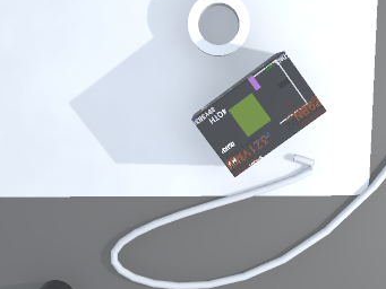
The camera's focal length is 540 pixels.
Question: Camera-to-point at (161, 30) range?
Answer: Around 44.4 centimetres.

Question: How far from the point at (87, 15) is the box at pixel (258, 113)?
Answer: Around 16.2 centimetres.

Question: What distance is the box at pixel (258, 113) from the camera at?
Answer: Around 39.7 centimetres.

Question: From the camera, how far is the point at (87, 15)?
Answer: Around 44.4 centimetres.

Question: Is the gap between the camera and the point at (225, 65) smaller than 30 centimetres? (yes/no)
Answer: No.

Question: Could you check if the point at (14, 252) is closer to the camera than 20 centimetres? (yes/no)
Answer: No.

